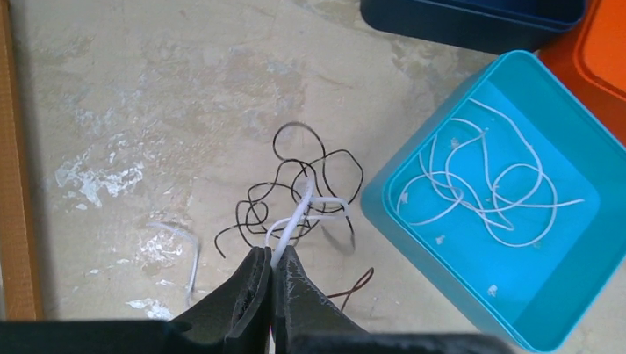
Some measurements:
Looking through the camera, the spot at pixel (521,100) is about 36.5 cm away.
Comparing how far the spot at pixel (174,210) and the spot at pixel (564,148) are from the camera, the nearer is the spot at pixel (174,210).
Measured from the camera, the spot at pixel (368,85) is 35.5 cm away.
Relative to the camera, the spot at pixel (359,155) sits at a depth of 34.3 cm.
The real-world distance between the spot at pixel (564,148) and the spot at pixel (521,100) is approximately 6.3 cm.
The spot at pixel (355,299) is at a depth of 32.4 cm.
The actual distance between the spot at pixel (368,85) and the spot at pixel (201,61) is close to 15.2 cm.
The camera is separated from the spot at pixel (201,61) by 32.9 cm.
